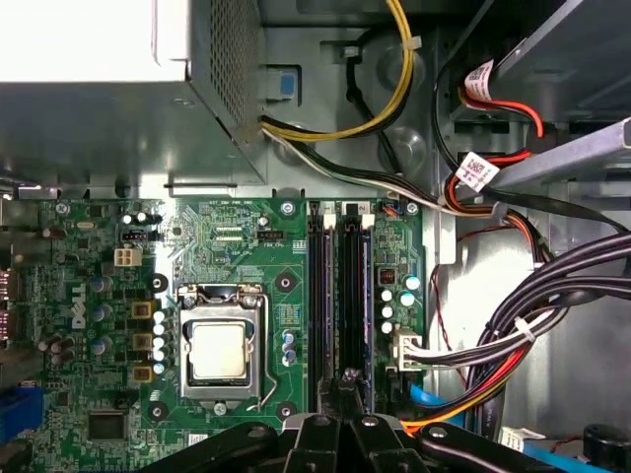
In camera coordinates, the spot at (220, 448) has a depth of 8.7cm.
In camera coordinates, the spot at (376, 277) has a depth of 22.3cm.
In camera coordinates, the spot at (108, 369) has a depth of 22.7cm.
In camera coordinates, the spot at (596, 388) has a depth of 24.6cm.
